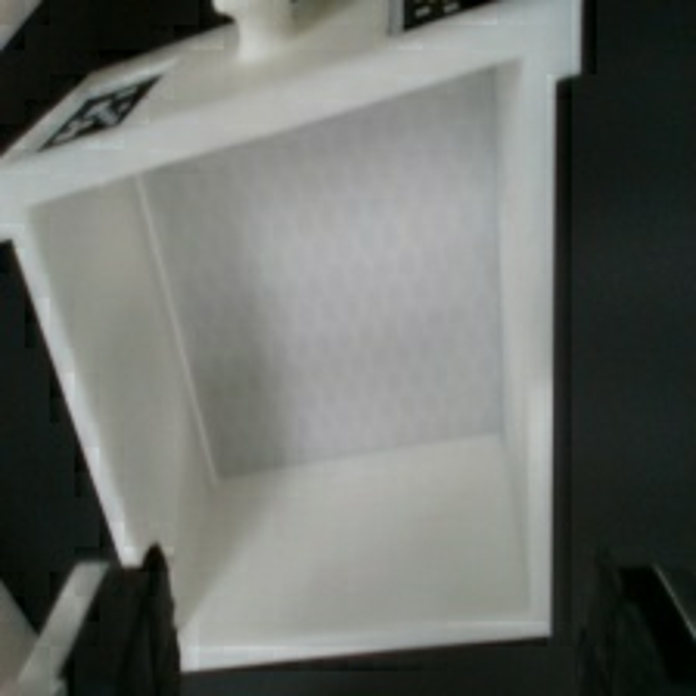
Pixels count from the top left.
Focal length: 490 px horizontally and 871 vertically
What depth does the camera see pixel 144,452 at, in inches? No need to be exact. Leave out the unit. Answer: 5
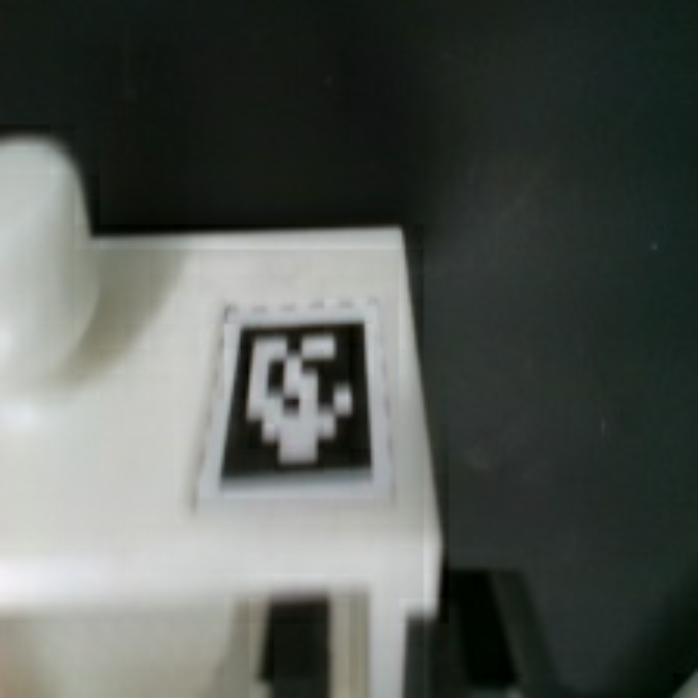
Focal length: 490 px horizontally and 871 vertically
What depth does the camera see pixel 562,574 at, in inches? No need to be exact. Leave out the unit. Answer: 5
